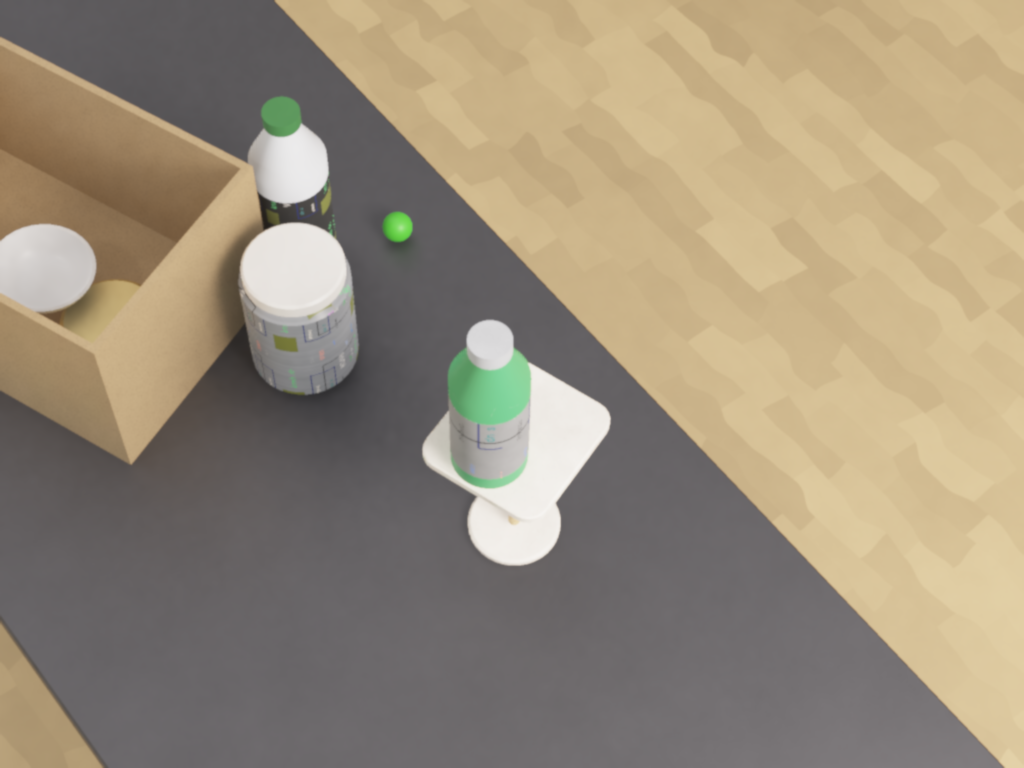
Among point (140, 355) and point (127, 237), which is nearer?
point (140, 355)

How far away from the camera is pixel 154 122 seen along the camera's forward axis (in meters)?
1.504

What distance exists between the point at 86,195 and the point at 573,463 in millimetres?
555

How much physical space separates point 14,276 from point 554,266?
1.022 meters

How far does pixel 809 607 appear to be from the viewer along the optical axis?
1485mm

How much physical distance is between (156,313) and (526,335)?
321 mm

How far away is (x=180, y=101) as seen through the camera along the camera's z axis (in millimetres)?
1732

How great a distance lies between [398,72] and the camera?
8.702 ft

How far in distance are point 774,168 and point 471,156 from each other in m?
0.407

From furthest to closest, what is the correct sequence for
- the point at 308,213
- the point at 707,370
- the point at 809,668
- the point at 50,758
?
the point at 707,370 > the point at 50,758 > the point at 308,213 > the point at 809,668

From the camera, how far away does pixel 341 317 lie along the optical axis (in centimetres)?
150.6

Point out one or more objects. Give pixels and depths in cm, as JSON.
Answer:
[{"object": "bowl", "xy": [45, 267], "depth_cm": 159.2}, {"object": "bottle", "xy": [290, 170], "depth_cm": 151.2}]

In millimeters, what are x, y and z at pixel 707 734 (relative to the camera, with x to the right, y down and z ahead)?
(146, 262, 1431)

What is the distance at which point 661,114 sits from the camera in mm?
2621

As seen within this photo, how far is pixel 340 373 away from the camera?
156.6 cm

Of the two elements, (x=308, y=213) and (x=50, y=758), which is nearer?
(x=308, y=213)

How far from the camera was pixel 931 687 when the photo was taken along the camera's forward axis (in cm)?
219.9

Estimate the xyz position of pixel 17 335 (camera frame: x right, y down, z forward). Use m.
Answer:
(-0.375, -0.037, 1.453)
